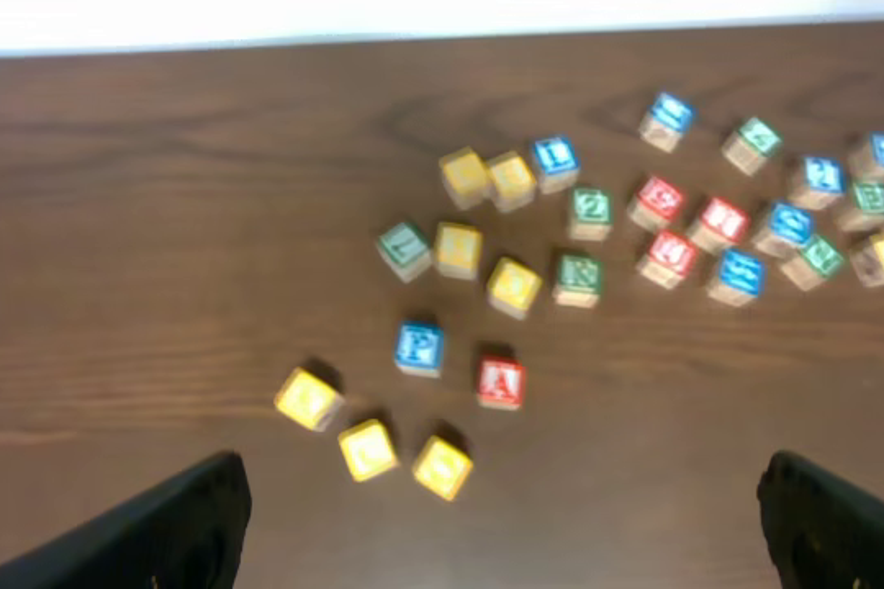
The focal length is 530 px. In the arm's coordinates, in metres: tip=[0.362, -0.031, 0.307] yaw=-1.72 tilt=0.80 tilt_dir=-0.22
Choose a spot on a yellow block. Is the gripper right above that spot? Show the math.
Yellow block: at (442, 467)
Spot straight below the gripper: (465, 482)
Error right in the image ≈ -0.016 m
Error up in the image ≈ 0.010 m
Image right, in the arm's axes = (cos(yaw), sin(yaw)) = (cos(-1.72), sin(-1.72)) = (-0.149, -0.989)
Image up, in the arm's axes = (-sin(yaw), cos(yaw)) = (0.989, -0.149)
Move = error right × image right + error up × image up = -0.016 × (-0.149, -0.989) + 0.010 × (0.989, -0.149) = (0.012, 0.014) m
Target = tip + move = (0.362, -0.031) + (0.012, 0.014) = (0.374, -0.017) m
Distance to move = √(0.012² + 0.014²) = 0.018 m
Lined up (within 0.02 m)? 0.018 < 0.02, so yes
